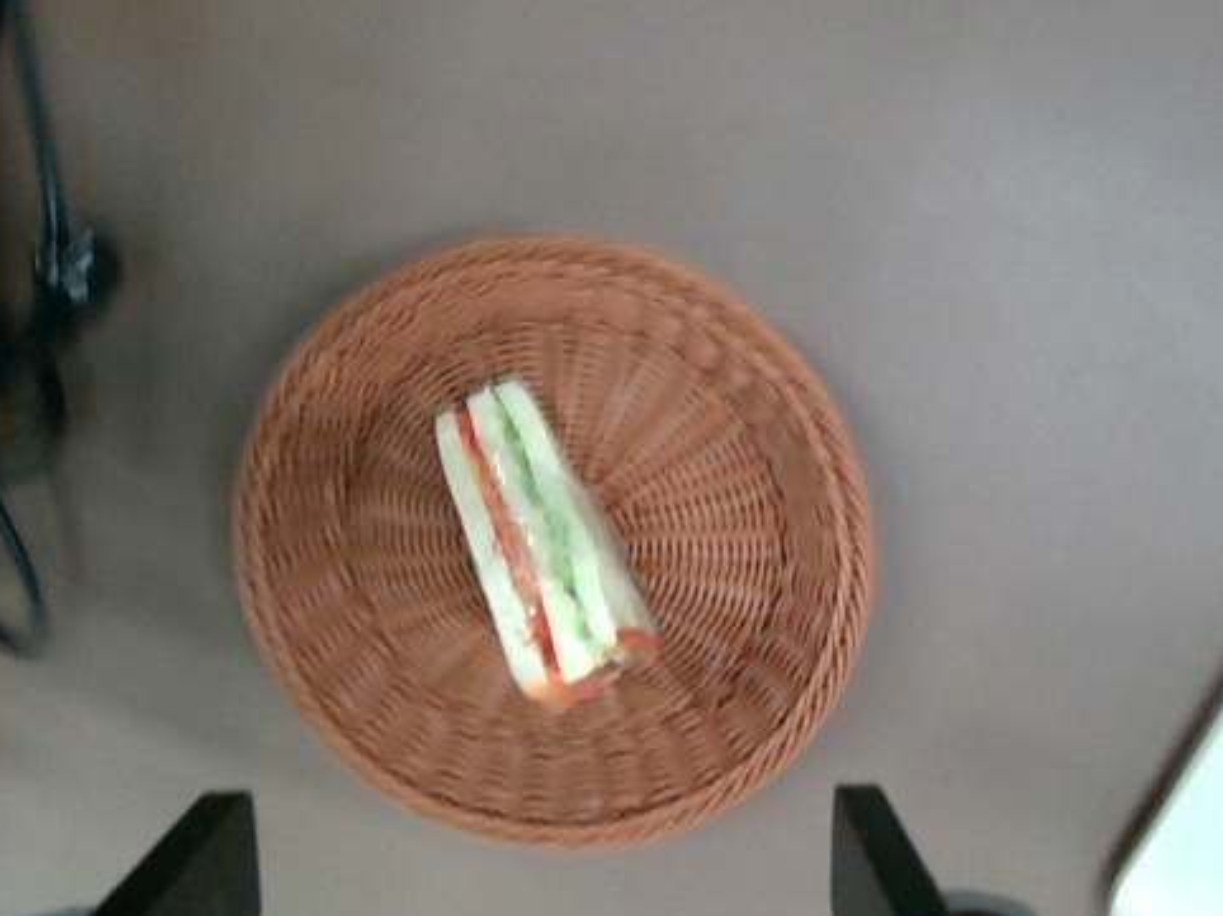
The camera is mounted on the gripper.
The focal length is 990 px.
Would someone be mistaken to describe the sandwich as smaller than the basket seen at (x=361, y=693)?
No

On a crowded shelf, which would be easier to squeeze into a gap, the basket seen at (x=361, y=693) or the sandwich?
The sandwich

